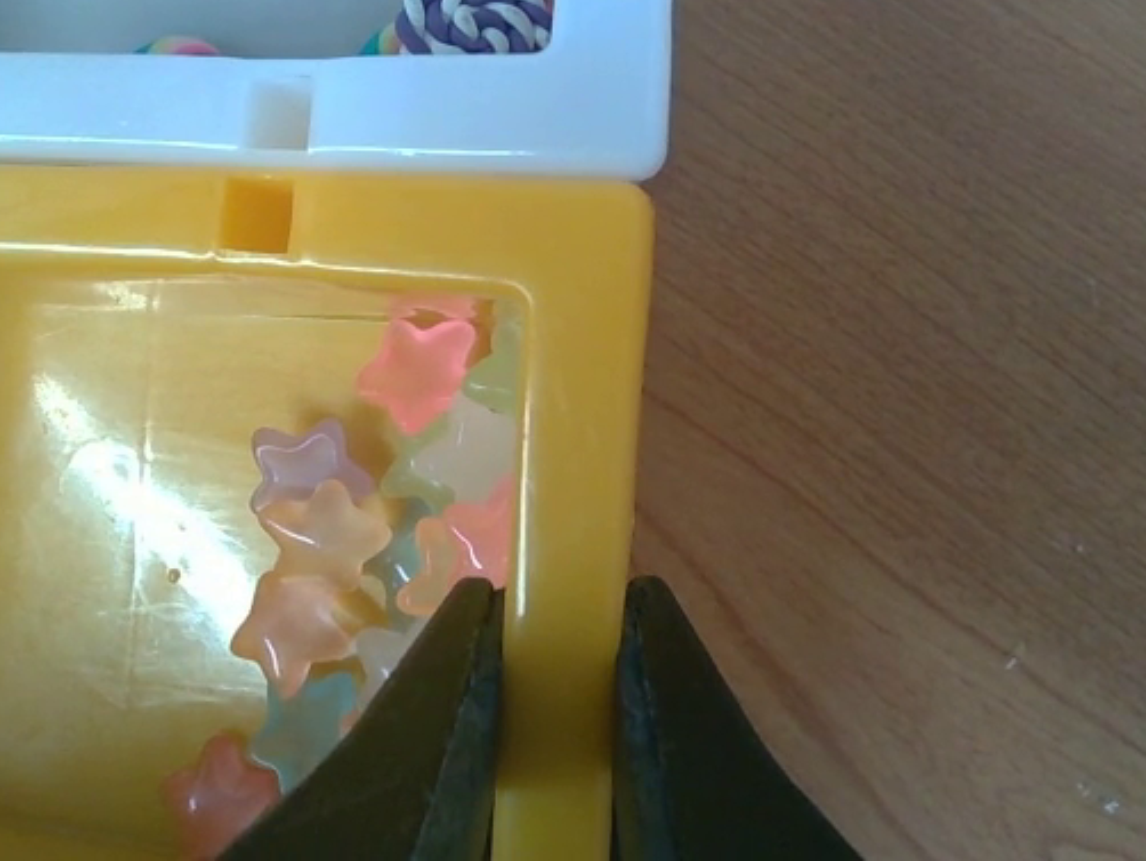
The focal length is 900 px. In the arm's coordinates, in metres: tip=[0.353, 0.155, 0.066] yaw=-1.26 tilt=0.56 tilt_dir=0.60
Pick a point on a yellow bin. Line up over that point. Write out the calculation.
Yellow bin: at (62, 345)
Going straight down, the gripper lands at: (563, 628)
Error right in the image ≈ -0.104 m
Error up in the image ≈ 0.032 m
Image right, in the arm's axes = (cos(yaw), sin(yaw)) = (cos(-1.26), sin(-1.26)) = (0.306, -0.952)
Image up, in the arm's axes = (-sin(yaw), cos(yaw)) = (0.952, 0.306)
Move = error right × image right + error up × image up = -0.104 × (0.306, -0.952) + 0.032 × (0.952, 0.306) = (-0.001, 0.109) m
Goal = tip + move = (0.353, 0.155) + (-0.001, 0.109) = (0.352, 0.264) m
Distance to move = √((-0.001)² + 0.109²) = 0.109 m
Already lined up (within 0.02 m)? 0.109 ≥ 0.02, so no
